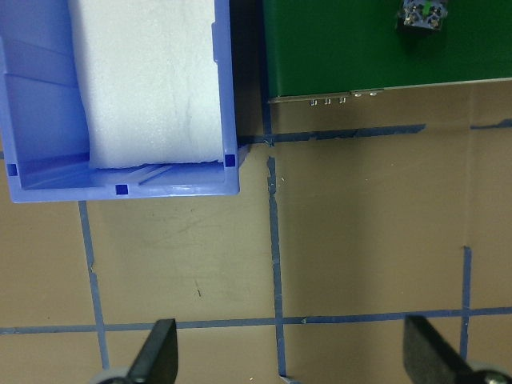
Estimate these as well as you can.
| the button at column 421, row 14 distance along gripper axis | 210 millimetres |
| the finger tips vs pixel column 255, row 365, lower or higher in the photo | higher |
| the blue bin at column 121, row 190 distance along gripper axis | 164 millimetres |
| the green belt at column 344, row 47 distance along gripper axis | 215 millimetres |
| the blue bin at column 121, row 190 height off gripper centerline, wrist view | up 42 millimetres |
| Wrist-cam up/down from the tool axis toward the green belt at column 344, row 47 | up |
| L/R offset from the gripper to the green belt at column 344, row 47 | right 68 millimetres |
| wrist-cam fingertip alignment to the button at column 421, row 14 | right 138 millimetres; up 202 millimetres |
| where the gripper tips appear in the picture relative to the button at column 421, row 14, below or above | below |
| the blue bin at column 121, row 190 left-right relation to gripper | left |
